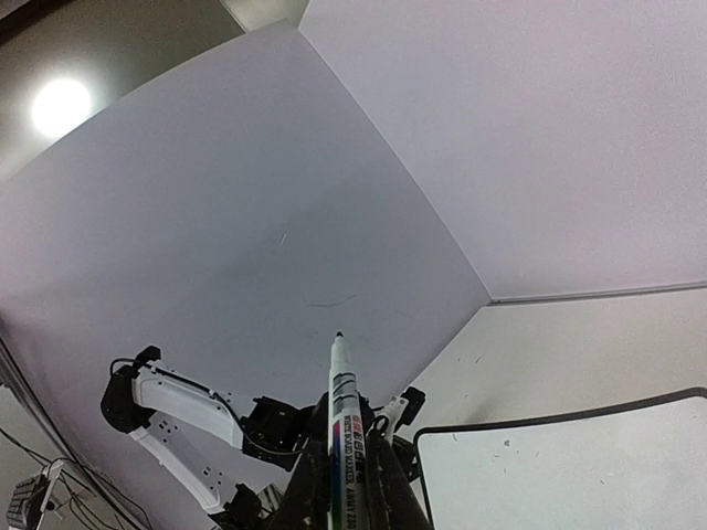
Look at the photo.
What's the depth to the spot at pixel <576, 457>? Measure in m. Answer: ~0.233 m
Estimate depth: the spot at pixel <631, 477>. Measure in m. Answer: ~0.193 m
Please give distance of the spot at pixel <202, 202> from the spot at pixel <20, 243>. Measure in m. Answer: ~0.443 m
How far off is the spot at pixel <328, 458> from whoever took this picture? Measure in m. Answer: ~0.090 m
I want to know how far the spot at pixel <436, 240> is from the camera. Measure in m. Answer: ~0.986 m
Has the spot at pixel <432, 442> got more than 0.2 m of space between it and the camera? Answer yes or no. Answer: yes
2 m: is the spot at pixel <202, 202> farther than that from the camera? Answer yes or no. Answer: no
